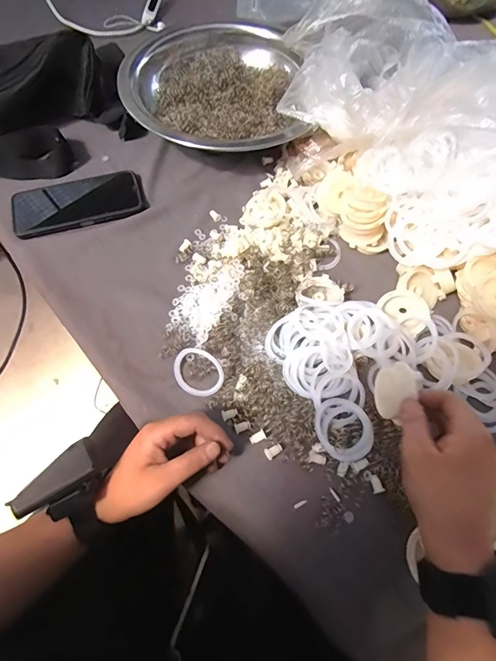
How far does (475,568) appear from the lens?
21.6 centimetres

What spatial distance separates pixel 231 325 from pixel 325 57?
1.188ft

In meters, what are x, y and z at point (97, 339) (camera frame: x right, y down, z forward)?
(-0.170, 0.010, 0.418)

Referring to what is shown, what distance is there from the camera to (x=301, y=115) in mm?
493

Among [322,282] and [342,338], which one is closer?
[342,338]

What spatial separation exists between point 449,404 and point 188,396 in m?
0.24

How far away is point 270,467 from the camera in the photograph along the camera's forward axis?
1.147ft

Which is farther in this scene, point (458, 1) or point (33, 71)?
point (458, 1)

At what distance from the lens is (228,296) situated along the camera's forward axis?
420mm

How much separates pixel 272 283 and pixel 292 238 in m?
0.08

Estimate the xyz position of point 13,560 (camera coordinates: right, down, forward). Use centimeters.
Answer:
(-19.9, 19.5, 31.4)

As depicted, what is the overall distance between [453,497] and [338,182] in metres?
0.36

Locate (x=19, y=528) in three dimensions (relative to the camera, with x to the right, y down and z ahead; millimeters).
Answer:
(-200, 173, 324)

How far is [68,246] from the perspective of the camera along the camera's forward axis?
46.9 cm

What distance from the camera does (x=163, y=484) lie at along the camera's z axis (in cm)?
29.6

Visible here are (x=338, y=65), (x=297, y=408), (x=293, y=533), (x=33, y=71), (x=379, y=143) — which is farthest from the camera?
(x=33, y=71)

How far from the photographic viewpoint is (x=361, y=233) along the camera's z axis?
47.2 cm

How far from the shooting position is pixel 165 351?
409mm

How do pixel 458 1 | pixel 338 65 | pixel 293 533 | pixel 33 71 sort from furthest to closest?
pixel 458 1
pixel 33 71
pixel 338 65
pixel 293 533

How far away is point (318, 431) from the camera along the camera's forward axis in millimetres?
350

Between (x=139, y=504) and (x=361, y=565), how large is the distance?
0.647 ft

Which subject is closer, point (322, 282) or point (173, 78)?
point (322, 282)

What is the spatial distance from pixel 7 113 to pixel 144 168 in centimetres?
20.8
